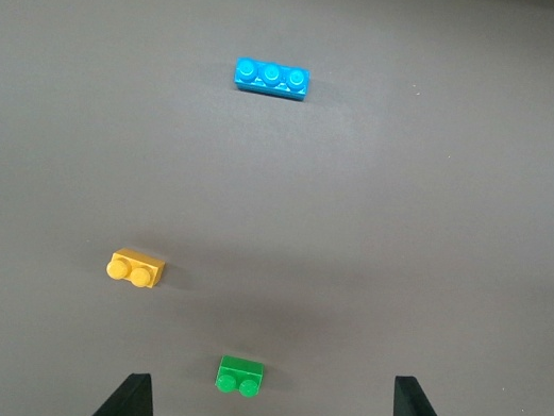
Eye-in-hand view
Give me the range from the camera to pixel <335, 4>.
~57.3 centimetres
Tell me the distance from the viewpoint to pixel <462, 283>.
~61.2 centimetres
Range to pixel <386, 31>?
~57.7 centimetres
How far is pixel <334, 206> from me, looking through this camera?
~59.8 centimetres
Say the depth of pixel <55, 259>.
~59.8 centimetres
How much is the distance from pixel <55, 259> to pixel <462, 283>?
~60.0 centimetres
